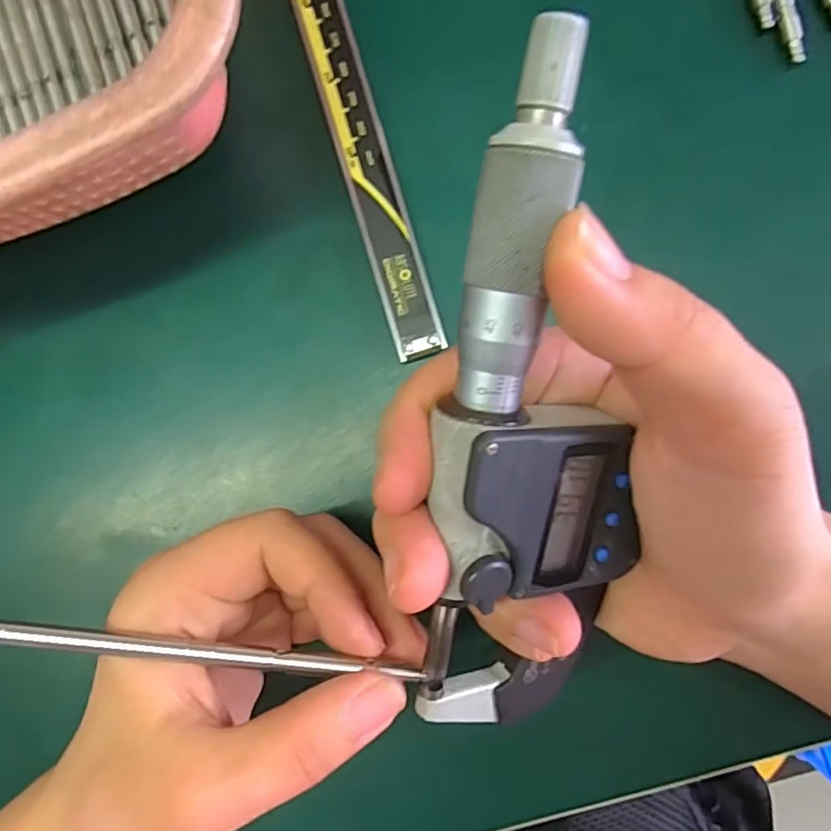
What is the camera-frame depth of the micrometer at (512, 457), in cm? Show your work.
Edge pixels: (555, 11), (520, 718)
True size across the line of sight ≈ 15.9 cm
Size in pixels = √((555 − 520)² + (718 − 11)²) = 708 px
Focal length ≈ 630 px
Distance = focal length × true size / size in pixels = 630 × 15.9 / 708 = 14.1 cm
